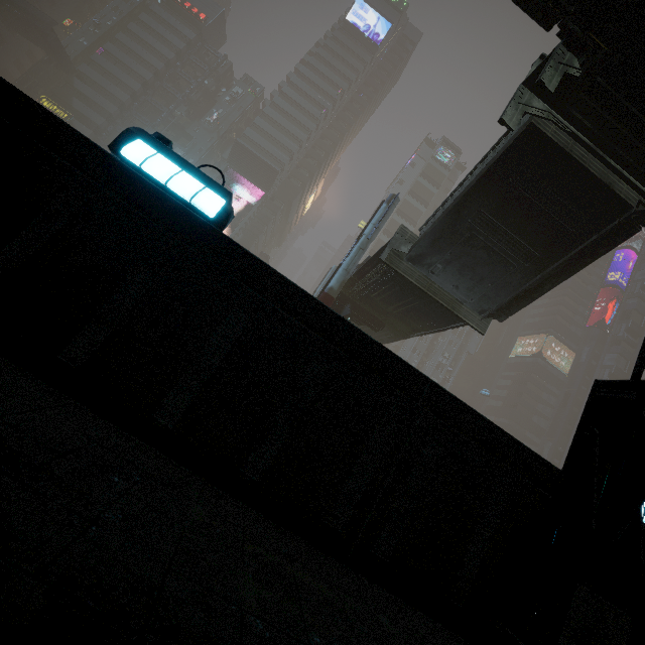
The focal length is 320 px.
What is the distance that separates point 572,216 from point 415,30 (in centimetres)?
9563

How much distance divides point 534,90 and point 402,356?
2297 inches

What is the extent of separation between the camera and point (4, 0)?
41562 mm

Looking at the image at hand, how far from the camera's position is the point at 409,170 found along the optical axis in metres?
77.6

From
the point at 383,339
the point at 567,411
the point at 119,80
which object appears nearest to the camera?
the point at 383,339

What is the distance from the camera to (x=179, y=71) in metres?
59.0

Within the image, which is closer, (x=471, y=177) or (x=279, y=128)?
(x=471, y=177)

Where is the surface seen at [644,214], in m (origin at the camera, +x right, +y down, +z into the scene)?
(10.03, -3.38, 10.05)

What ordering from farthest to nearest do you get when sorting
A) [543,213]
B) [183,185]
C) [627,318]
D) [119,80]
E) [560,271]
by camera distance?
[627,318] > [119,80] > [560,271] > [543,213] > [183,185]

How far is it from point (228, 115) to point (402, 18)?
143 feet

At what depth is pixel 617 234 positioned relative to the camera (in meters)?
10.6

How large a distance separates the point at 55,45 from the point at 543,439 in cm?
11294

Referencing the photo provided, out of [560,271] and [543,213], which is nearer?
[543,213]

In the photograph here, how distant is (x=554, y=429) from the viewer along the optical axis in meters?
68.6

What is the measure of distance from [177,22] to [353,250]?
231ft

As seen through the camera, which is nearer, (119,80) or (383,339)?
(383,339)

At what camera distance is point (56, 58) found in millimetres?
51656

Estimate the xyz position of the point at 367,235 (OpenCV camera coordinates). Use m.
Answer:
(2.72, -5.28, 19.53)

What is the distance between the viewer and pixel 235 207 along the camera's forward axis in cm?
7738

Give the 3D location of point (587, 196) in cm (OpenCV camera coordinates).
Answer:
(827, -396, 1009)

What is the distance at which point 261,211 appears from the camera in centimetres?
6244

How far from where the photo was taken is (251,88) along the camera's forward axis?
6378 cm

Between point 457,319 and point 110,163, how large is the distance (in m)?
14.3
